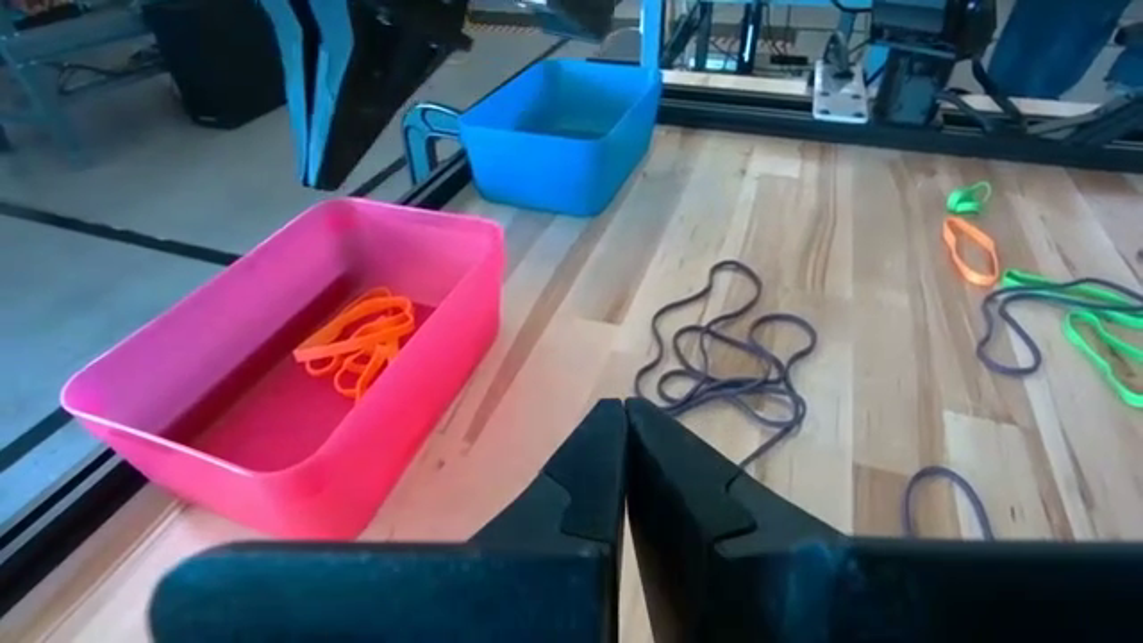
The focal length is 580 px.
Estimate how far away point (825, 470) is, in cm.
27.2
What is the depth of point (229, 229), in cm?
217.1
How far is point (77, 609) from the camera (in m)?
0.230
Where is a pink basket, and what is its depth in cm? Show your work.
Pixel: (240, 431)
Edges: (217, 279), (431, 427)
Apparent span = sqrt((431 - 217)**2 + (427 - 279)**2) = 260 px
Actual span ~ 13.6 cm
Distance from the camera = focal length * actual span / apparent span = 580 * 13.6 / 260 = 30.3 cm
